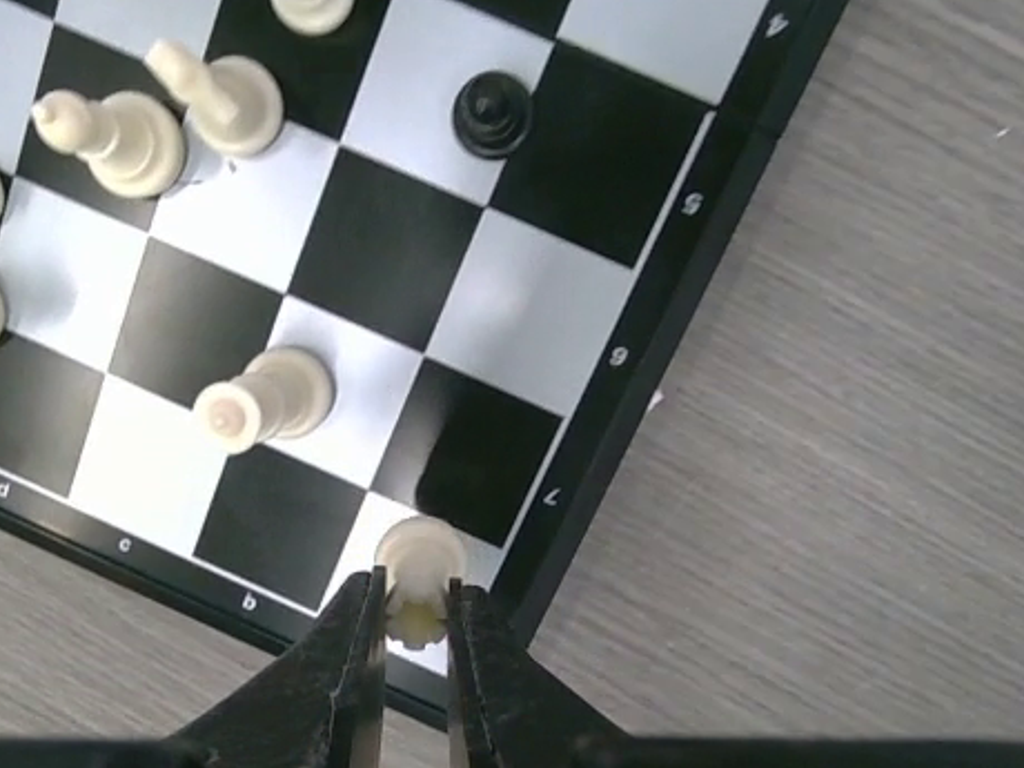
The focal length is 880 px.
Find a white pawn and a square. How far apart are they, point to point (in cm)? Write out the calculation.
White pawn: at (232, 99), depth ≈ 15.0 cm
Square: at (439, 43), depth ≈ 16.3 cm
Gap in the image plane ≈ 4.0 cm
Depth gap = 16.3 − 15.0 = 1.3 cm
Straight-line distance = √(gap in the image plane² + depth gap²) = √(4.0² + 1.3²) = 4.2 cm
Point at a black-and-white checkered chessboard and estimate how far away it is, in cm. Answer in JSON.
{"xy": [495, 310], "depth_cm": 17.4}
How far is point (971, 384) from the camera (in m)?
0.18
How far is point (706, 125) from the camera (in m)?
0.16
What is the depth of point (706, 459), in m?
0.19
